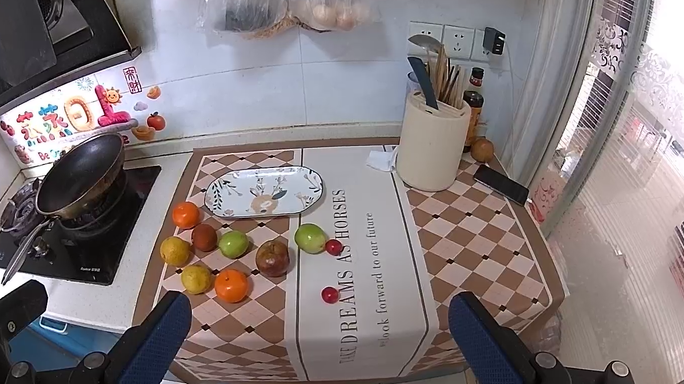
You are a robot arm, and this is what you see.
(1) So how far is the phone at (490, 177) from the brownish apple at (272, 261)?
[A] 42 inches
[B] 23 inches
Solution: [B]
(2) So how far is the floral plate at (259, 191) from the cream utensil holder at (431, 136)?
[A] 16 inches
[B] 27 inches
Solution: [A]
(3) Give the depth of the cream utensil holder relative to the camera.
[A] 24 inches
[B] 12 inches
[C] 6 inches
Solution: [A]
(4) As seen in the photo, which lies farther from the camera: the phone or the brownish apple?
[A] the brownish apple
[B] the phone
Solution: [B]
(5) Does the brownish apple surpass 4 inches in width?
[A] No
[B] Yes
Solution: [A]
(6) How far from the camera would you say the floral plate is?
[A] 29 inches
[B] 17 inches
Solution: [A]
